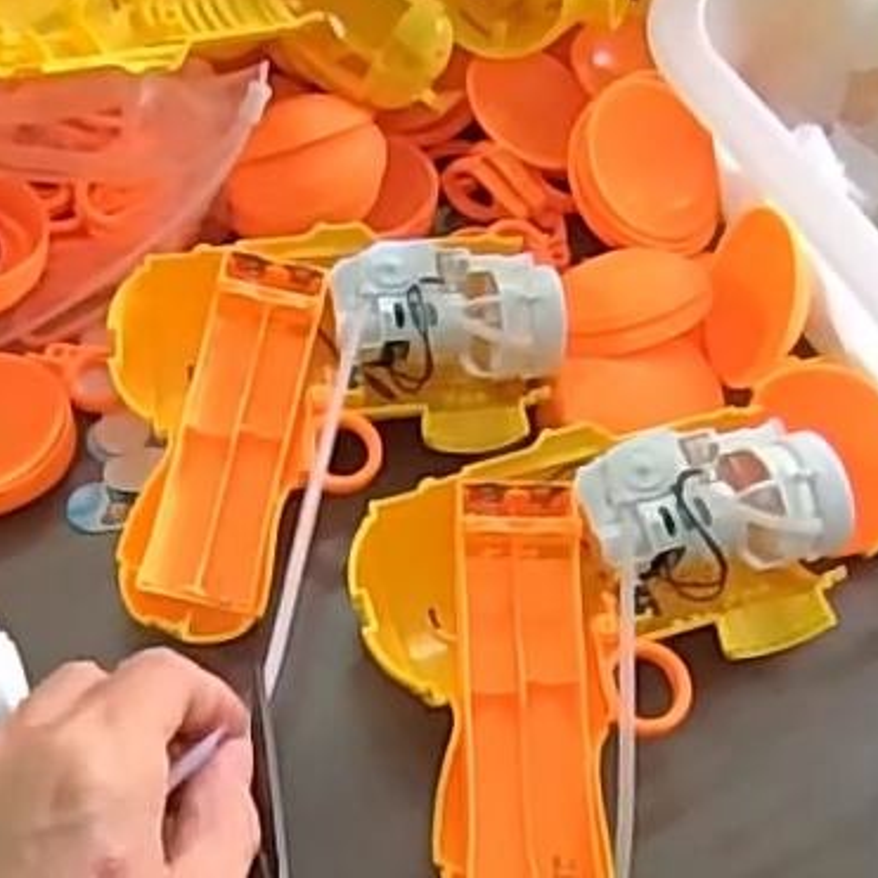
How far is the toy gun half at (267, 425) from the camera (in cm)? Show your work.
Edges: (114, 348), (564, 348)
True size ≈ 13.4 cm
Apparent size = 564 - 114 = 450 px
Focal length ≈ 1330 px
Depth = focal length × true size / apparent size = 1330 × 13.4 / 450 = 39.6 cm
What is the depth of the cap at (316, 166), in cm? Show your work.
Edges: (228, 178), (384, 177)
True size ≈ 5.4 cm
Apparent size = √((384 - 228)² + (178 - 177)²) = 156 px
Depth = focal length × true size / apparent size = 1330 × 5.4 / 156 = 46.0 cm
